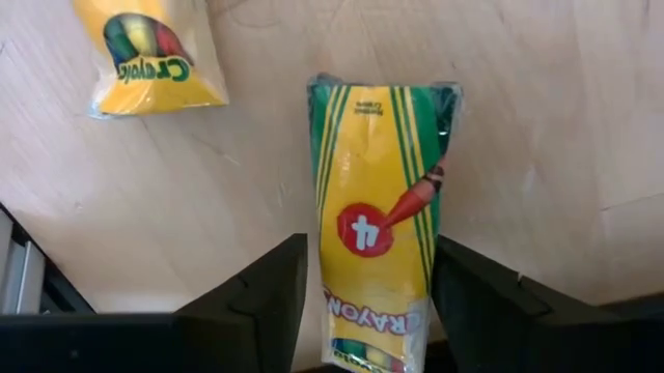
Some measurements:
Prompt: whats the distance gripper tips -> the crayon packet at (378, 220)
Response: about 0.032m

